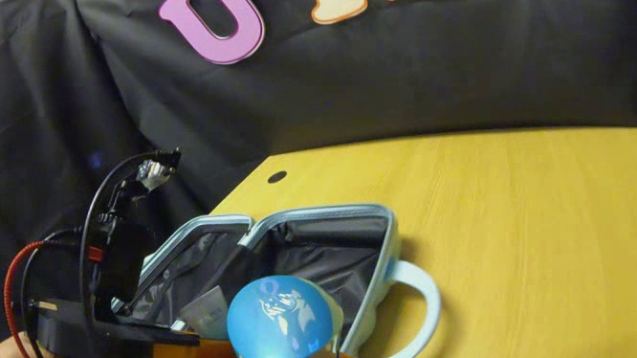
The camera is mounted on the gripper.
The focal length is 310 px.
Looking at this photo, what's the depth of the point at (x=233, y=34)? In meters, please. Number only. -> 0.65
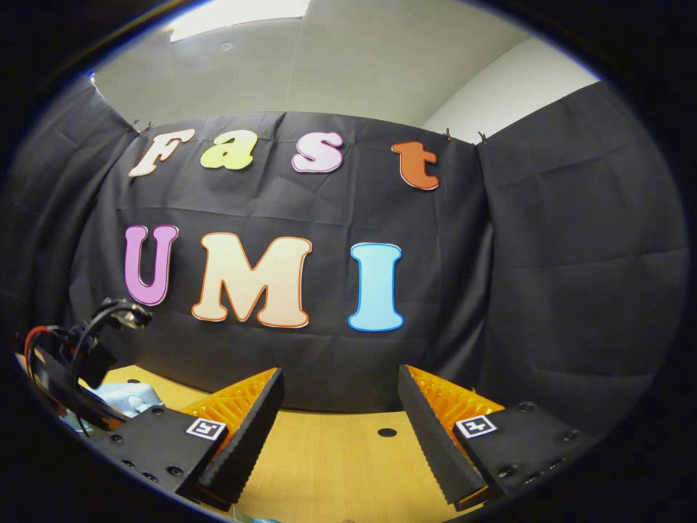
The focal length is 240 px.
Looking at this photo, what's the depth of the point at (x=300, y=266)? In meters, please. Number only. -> 0.71
